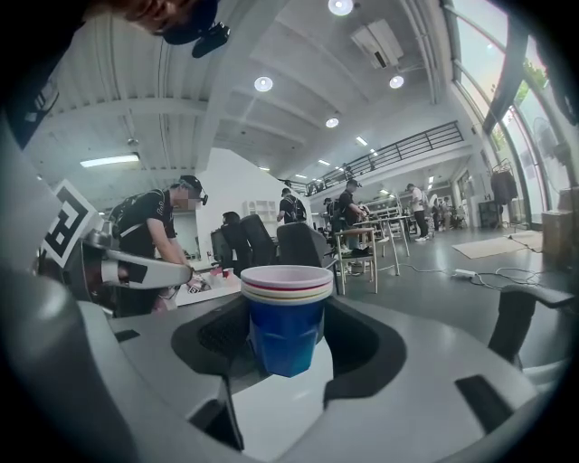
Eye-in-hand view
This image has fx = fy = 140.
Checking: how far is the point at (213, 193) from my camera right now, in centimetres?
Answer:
That's 311 centimetres.
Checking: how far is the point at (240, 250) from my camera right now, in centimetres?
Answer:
That's 175 centimetres.
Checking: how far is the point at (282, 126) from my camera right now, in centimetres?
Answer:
That's 562 centimetres.
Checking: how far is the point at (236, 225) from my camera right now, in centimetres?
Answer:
That's 171 centimetres.
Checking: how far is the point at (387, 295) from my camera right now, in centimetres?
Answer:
That's 108 centimetres.
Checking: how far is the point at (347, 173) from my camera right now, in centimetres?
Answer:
That's 586 centimetres.
